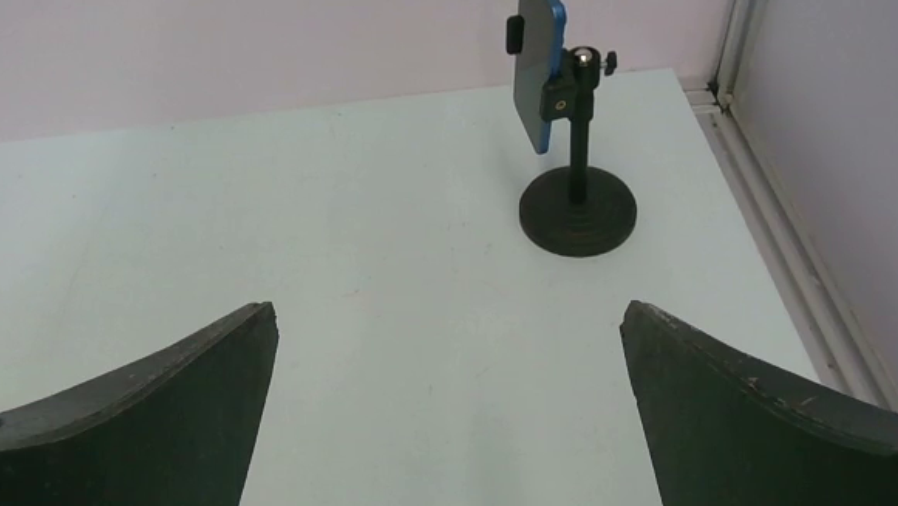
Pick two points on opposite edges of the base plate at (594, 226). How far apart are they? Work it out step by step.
Physical size ≈ 10.7 cm
Edges: (520, 211), (636, 211)
Apparent size = 636 - 520 = 116 px
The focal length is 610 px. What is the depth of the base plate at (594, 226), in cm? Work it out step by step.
Depth = focal length * physical size / apparent size = 610 * 10.7 / 116 = 56.3 cm
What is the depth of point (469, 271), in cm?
55.3
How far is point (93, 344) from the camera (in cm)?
54.9
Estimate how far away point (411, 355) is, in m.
0.502
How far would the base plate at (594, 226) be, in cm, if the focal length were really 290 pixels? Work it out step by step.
Depth = focal length * physical size / apparent size = 290 * 10.7 / 116 = 26.8 cm
